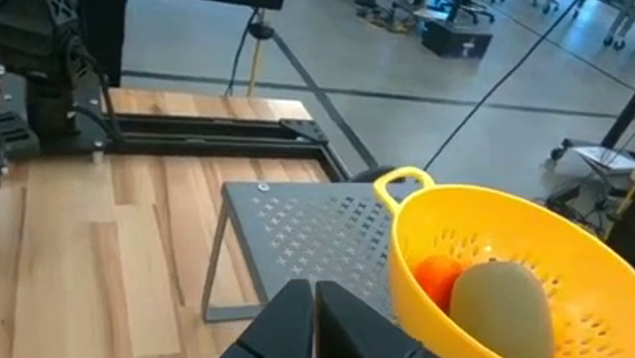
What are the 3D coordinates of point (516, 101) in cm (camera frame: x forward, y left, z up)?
(398.9, -146.9, 57.0)

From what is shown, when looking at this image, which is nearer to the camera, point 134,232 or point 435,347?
point 435,347

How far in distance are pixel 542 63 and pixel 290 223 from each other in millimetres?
5272

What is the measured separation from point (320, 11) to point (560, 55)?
2.549 meters

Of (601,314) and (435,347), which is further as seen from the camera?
(601,314)

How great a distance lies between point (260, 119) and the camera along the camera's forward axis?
0.821m

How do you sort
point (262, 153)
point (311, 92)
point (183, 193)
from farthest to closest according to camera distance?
1. point (311, 92)
2. point (262, 153)
3. point (183, 193)

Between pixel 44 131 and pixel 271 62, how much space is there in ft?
9.399

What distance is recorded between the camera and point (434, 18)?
15.087 feet

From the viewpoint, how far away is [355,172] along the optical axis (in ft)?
8.249

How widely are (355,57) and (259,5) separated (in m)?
2.931

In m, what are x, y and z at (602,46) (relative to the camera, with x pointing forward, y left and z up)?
(5.894, -3.072, 1.424)

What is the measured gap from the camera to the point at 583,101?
4422mm

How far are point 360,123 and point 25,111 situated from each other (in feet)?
7.956

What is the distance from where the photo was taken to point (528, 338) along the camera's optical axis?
10.37 inches

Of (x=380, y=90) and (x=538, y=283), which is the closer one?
(x=538, y=283)

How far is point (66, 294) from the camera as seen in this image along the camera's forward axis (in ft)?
1.457

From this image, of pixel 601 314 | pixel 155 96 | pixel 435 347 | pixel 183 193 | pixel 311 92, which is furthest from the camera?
pixel 311 92

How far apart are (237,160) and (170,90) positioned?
7.018 feet

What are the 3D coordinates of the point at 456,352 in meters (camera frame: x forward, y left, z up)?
(0.231, -0.062, -0.078)

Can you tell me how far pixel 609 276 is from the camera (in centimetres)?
31.3

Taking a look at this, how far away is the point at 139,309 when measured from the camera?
453 millimetres

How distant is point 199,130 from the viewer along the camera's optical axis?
72.4 centimetres
